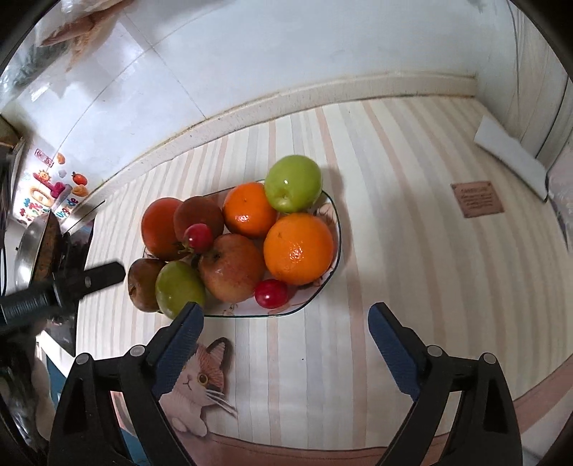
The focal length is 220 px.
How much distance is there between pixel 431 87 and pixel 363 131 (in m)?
0.198

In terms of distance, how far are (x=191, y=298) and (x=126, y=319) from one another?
22.3cm

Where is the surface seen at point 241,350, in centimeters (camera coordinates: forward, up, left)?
(21.9, -11.6, 4.6)

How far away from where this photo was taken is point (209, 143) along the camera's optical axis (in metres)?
0.393

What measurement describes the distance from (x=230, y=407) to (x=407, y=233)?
10.81 inches

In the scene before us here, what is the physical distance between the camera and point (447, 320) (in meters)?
0.163

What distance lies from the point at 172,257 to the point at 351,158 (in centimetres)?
25.7

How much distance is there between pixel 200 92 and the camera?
301 millimetres

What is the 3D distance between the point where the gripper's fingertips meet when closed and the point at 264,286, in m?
0.071

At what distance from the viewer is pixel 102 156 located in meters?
0.377

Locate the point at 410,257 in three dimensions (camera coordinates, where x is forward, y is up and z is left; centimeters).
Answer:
(20.1, -1.4, -13.0)

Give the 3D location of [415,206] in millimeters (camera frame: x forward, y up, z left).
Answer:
(219, 42, -149)

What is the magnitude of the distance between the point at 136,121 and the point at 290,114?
1.023 feet

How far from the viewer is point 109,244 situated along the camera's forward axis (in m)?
0.394

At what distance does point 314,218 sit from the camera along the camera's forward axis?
0.189 meters

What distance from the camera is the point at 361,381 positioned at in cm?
17.0

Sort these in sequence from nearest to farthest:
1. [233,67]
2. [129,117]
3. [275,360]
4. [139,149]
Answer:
[275,360], [233,67], [129,117], [139,149]

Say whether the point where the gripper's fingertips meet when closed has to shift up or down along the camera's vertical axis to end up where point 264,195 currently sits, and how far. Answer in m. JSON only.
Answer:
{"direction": "up", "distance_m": 0.086}

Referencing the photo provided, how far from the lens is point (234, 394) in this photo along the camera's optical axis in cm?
19.9

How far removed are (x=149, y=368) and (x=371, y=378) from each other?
0.188 metres

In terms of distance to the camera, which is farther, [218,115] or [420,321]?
[218,115]

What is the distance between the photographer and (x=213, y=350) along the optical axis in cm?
22.8

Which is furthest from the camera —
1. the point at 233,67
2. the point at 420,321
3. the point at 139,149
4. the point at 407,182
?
the point at 139,149

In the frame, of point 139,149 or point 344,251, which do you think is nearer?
point 344,251

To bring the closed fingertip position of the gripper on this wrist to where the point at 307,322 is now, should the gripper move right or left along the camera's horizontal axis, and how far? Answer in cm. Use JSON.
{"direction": "right", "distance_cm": 2.2}

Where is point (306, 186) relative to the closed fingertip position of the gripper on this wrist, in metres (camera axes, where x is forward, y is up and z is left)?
(0.058, 0.085, -0.018)

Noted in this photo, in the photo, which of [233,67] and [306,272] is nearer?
[306,272]
